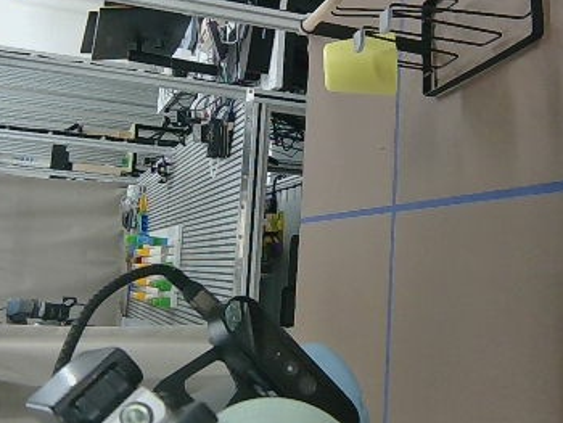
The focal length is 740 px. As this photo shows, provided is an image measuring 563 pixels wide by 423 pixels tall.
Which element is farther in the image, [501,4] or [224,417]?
[501,4]

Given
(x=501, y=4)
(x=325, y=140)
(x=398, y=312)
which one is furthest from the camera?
(x=325, y=140)

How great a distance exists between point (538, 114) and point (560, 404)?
0.28 meters

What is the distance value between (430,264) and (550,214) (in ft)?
0.79

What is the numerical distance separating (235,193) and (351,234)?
980 mm

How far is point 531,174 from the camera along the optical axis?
0.74 meters

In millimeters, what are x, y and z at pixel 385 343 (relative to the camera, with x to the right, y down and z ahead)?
(145, 183, 1045)

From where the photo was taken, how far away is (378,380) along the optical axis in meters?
1.05

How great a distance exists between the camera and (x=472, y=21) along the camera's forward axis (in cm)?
87.0

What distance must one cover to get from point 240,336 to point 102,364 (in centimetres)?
11.6

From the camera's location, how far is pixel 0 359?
1.85 meters

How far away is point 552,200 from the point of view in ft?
2.34

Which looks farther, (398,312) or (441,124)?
(398,312)

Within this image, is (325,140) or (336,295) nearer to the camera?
(336,295)

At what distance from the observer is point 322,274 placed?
1.30m

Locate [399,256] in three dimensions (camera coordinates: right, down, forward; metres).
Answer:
(0.162, 0.061, 1.018)

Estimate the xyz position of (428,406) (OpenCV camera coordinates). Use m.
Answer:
(0.179, 0.236, 0.918)

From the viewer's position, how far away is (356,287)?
3.773ft

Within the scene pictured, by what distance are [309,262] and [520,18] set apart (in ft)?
2.28

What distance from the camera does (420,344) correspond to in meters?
0.94

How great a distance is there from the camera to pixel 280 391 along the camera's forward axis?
0.37 m

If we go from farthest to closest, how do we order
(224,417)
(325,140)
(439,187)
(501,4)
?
(325,140) > (439,187) > (501,4) > (224,417)

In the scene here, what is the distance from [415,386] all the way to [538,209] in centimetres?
32.3
